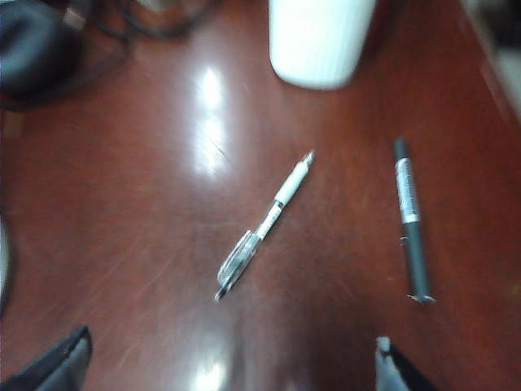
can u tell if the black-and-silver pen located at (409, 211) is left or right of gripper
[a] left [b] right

b

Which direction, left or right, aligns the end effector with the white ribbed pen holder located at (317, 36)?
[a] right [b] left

a

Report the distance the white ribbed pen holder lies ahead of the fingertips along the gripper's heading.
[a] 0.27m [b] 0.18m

a

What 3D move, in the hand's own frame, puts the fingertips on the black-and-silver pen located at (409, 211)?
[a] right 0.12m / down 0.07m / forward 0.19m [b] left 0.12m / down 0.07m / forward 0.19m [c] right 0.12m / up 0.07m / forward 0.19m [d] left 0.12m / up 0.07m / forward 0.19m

a

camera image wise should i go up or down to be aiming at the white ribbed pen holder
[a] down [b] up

b

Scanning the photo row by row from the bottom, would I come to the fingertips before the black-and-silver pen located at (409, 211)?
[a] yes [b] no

a

